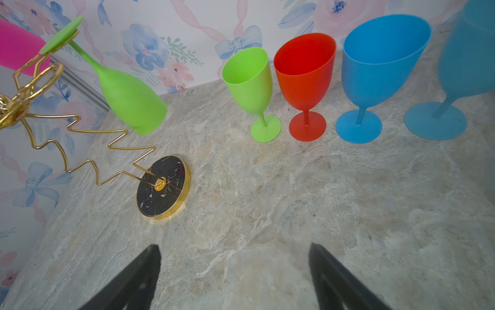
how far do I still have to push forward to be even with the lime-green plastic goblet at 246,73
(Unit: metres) 0.300
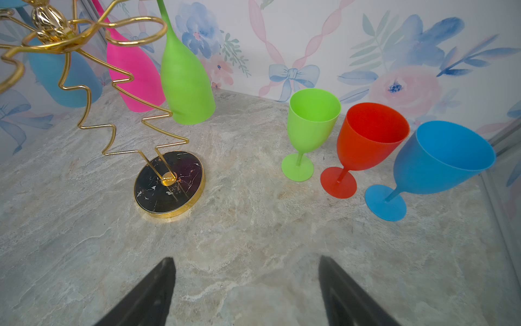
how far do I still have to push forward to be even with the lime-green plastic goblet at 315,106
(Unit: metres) 0.279
